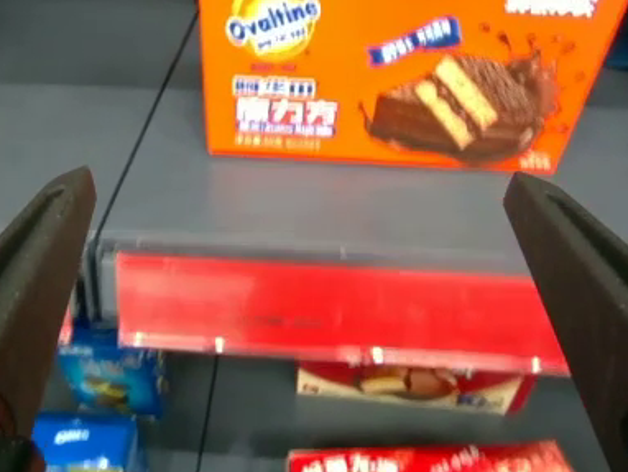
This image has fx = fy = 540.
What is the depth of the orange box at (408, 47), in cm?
25.3
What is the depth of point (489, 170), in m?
0.289
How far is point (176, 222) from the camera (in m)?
0.253
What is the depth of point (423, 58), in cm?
25.9
